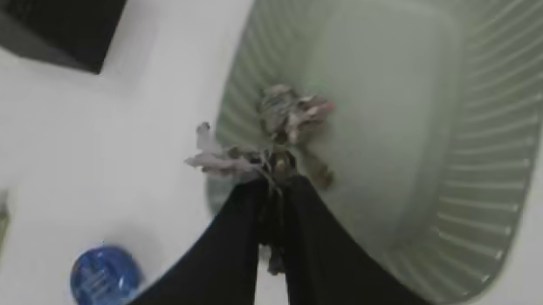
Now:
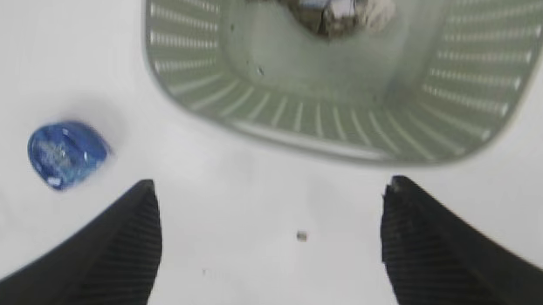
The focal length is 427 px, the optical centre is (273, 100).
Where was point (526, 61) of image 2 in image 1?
[514, 210]
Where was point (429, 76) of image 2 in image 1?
[433, 218]
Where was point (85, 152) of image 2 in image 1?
[121, 280]
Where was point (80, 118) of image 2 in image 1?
[123, 245]
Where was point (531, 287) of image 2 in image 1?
on the gripper
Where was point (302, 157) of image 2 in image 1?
hidden
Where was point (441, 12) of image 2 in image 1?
[440, 164]
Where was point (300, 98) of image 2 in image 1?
hidden
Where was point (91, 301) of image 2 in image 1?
on the gripper
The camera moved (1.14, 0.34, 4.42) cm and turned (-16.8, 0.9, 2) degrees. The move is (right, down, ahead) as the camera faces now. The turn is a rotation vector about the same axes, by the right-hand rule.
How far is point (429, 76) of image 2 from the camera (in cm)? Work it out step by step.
Same point in image 1: (433, 218)
Lens distortion: small
Without the rotation = (433, 218) rotated by (16.8, -0.9, -2) degrees = (422, 84)
Disparity in y = 84 - 76 = 8 px, too small to triangulate
Depth ≈ 23.7 cm
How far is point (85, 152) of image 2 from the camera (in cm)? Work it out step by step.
Same point in image 1: (121, 280)
Lens distortion: small
Without the rotation = (121, 280) rotated by (16.8, -0.9, -2) degrees = (129, 151)
Disparity in x = 129 - 85 = 44 px
Pixels from centre = 129 - 273 = -144 px
Depth = (focal length × move right - pixels from centre × move ahead) / disparity = (427 × 1.14 - (-144) × 4.42) / 44 = (486.78 - (-636.48)) / 44 = 1123.26 / 44 = 25.5 cm
